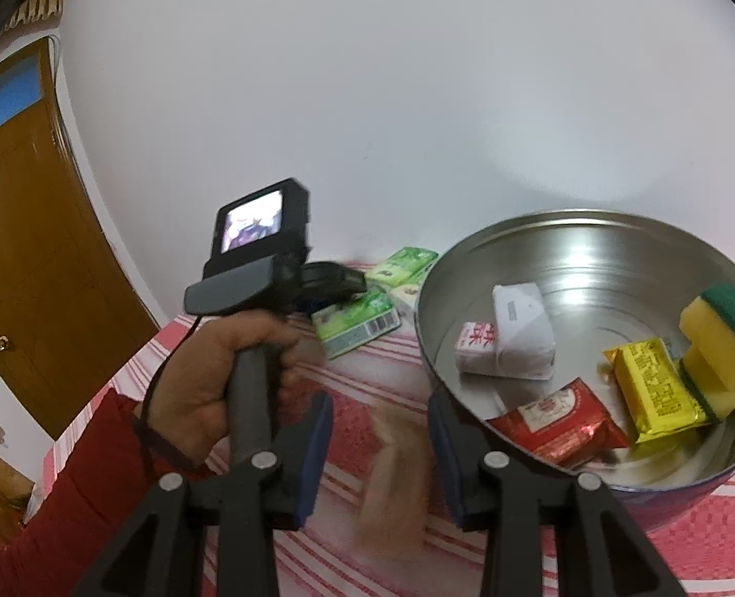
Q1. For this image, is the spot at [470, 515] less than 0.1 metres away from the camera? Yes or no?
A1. yes

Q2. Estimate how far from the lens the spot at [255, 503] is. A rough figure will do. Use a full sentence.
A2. The spot at [255, 503] appears at a camera distance of 0.06 metres.

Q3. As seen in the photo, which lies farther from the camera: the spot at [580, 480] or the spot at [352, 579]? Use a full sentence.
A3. Ranking the spot at [580, 480] and the spot at [352, 579] by depth, the farther comes out as the spot at [352, 579].

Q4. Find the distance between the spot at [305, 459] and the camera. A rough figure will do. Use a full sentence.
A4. In camera coordinates, the spot at [305, 459] has a depth of 0.09 metres.

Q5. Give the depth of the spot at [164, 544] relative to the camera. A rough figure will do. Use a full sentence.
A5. The spot at [164, 544] is at a depth of 0.05 metres.

